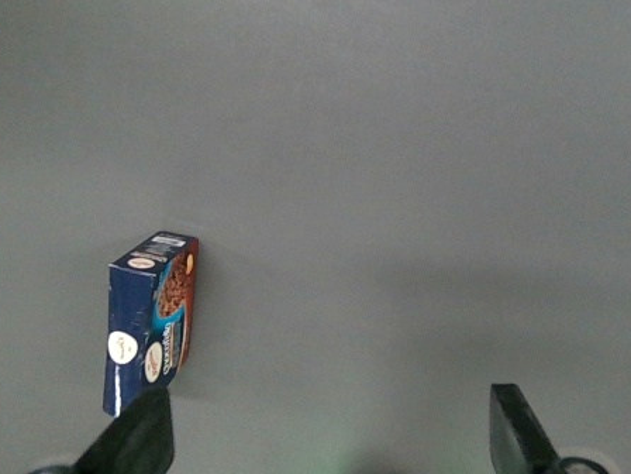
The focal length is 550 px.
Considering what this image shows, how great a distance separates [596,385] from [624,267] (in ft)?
0.45

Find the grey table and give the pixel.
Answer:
[447,119]

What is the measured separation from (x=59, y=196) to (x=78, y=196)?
1.9 cm

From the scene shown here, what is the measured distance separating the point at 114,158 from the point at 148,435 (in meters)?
0.46

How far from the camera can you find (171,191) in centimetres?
56.7

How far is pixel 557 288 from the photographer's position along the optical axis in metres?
0.56

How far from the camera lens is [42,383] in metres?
0.65

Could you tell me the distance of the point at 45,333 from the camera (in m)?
0.63

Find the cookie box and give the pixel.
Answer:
(152,319)

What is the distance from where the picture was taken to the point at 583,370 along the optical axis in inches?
22.75

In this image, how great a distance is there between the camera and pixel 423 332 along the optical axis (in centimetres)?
58.5

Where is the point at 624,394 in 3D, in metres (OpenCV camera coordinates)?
(0.342, 0.174, 0.582)

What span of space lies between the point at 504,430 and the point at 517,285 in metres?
0.46

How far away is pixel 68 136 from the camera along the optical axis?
551mm

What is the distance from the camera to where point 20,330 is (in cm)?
63.0

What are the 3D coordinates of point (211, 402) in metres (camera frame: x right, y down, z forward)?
(-0.116, 0.188, 0.644)
